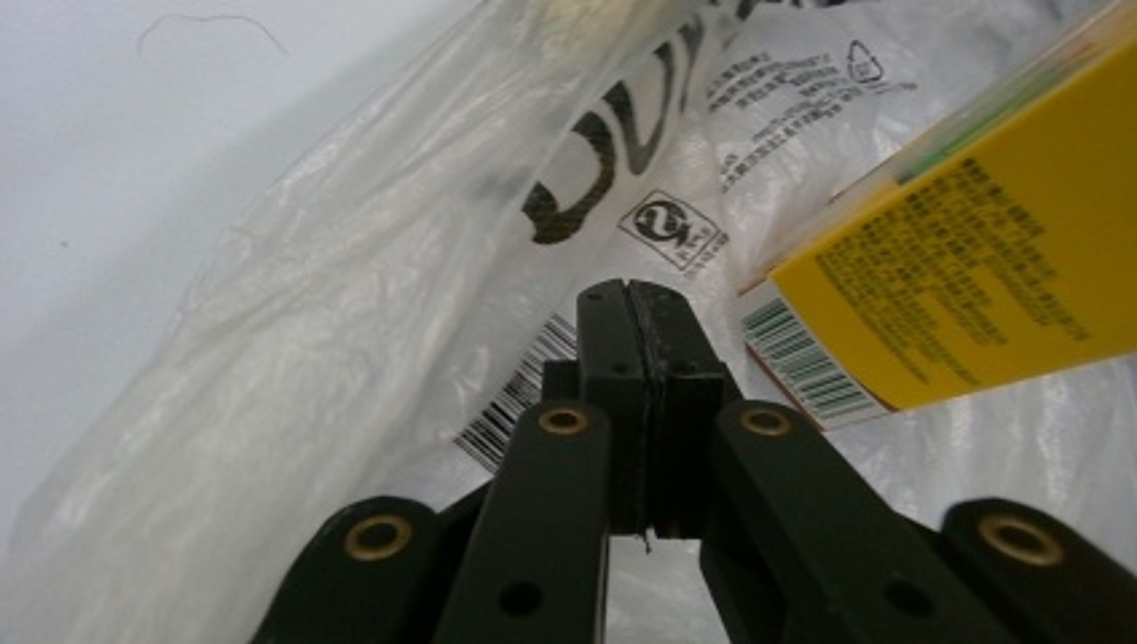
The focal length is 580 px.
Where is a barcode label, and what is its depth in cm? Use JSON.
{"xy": [835, 398], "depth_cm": 13.2}
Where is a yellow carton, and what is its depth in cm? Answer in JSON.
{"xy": [961, 291], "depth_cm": 9.8}
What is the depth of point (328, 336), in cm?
11.4
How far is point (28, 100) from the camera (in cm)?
11.7
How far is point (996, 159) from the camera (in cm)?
8.4
